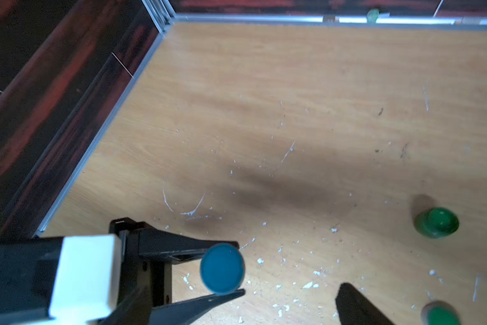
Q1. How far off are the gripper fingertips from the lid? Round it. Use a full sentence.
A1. From the end effector fingertips to the lid it is 6 cm.

